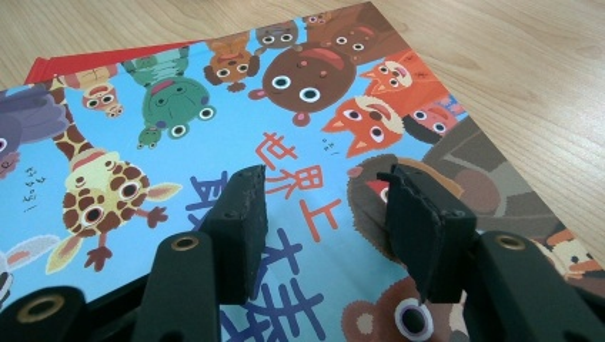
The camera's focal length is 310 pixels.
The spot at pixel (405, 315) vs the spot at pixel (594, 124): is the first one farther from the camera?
No
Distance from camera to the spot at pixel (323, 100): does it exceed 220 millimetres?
No
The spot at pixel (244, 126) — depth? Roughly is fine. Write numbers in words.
One hundred thirty-five millimetres
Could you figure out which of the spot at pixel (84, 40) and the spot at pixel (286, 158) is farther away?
The spot at pixel (84, 40)
